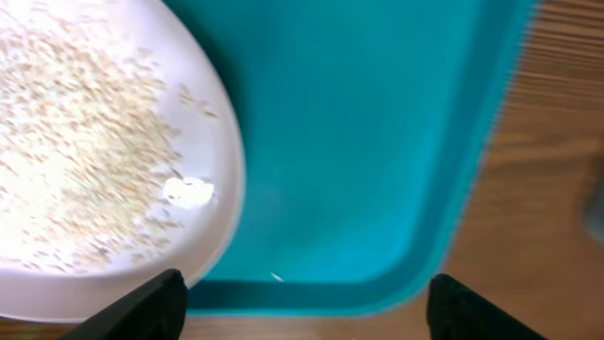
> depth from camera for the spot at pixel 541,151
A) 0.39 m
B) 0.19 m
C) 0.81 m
B
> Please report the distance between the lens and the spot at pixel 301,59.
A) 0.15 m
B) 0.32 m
A
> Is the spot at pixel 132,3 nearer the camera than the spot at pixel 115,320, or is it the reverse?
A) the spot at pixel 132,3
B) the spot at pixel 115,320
B
